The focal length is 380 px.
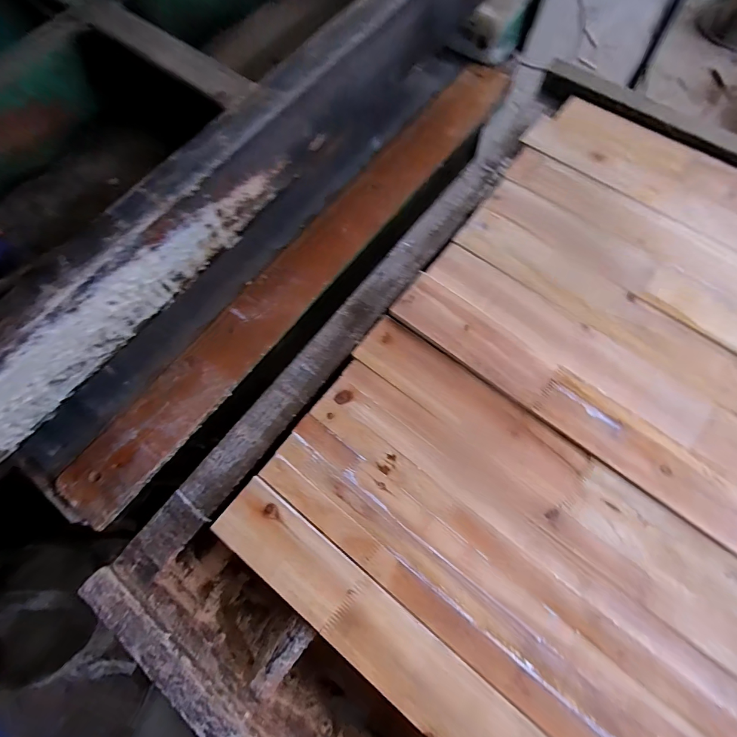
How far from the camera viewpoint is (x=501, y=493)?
44.8 centimetres

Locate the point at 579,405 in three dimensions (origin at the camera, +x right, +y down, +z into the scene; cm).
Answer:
(26.6, 4.7, 47.6)

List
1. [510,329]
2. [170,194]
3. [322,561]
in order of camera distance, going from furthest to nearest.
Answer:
[510,329] → [322,561] → [170,194]

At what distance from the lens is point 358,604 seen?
1.378 ft

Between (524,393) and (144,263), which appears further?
(524,393)

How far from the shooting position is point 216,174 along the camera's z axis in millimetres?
403

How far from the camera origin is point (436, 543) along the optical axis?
1.440 ft

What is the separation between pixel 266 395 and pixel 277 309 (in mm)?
137

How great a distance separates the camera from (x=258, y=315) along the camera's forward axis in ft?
1.868

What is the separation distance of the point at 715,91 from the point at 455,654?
9.032ft

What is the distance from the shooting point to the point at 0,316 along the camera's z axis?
34.5 cm

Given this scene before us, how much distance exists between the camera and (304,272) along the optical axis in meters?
0.583

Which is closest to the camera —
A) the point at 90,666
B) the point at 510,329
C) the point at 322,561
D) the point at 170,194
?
the point at 170,194

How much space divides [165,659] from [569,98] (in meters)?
1.015

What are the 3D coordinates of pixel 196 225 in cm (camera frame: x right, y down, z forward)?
(-19.3, -16.1, 42.2)

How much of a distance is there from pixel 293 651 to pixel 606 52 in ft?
9.291

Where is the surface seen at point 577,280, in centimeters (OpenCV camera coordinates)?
(29.8, -12.6, 53.6)

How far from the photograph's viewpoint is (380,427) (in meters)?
0.481

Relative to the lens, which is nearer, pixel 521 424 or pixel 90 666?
pixel 521 424

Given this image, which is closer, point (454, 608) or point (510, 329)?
point (454, 608)

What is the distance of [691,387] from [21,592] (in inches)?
54.77

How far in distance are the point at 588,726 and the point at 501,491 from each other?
0.233 metres

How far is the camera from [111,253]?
1.200 feet
